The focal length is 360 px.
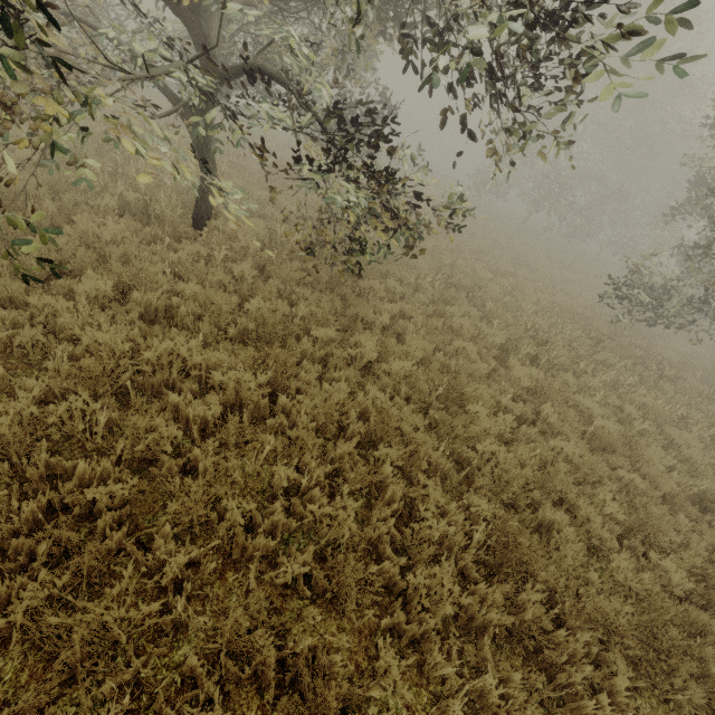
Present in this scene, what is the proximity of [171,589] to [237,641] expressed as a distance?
2.25 ft

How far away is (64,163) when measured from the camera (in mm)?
8172

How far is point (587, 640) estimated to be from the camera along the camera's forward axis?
374cm

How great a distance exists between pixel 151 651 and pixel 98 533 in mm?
964

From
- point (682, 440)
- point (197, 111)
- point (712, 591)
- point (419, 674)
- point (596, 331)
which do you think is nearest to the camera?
point (419, 674)

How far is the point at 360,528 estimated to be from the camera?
13.3 feet

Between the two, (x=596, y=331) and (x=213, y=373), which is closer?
(x=213, y=373)

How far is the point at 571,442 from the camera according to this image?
598cm

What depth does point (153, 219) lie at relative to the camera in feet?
24.0

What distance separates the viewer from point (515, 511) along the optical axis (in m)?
5.11

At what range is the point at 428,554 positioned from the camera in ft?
12.2

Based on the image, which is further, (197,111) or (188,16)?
(197,111)

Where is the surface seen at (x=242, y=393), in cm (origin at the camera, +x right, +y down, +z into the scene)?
(-145, 46, 451)

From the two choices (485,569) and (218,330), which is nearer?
(485,569)

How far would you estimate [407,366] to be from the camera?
20.8ft

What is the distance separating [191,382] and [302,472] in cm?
178

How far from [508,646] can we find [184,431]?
410cm

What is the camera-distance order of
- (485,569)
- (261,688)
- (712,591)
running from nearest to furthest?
(261,688) < (485,569) < (712,591)

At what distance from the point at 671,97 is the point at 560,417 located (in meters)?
30.0

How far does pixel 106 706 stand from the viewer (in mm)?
2270

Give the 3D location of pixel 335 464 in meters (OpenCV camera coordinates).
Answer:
(-0.26, 1.25, 4.19)

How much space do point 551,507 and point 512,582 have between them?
5.50 ft
